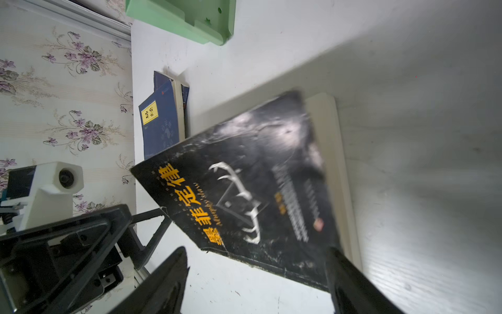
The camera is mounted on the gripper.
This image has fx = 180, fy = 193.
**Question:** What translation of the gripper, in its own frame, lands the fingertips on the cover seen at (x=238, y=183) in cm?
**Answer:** left 1.2 centimeters, up 0.1 centimeters and forward 6.1 centimeters

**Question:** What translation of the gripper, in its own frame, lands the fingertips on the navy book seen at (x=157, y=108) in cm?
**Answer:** left 19.2 centimeters, up 0.6 centimeters and forward 30.1 centimeters

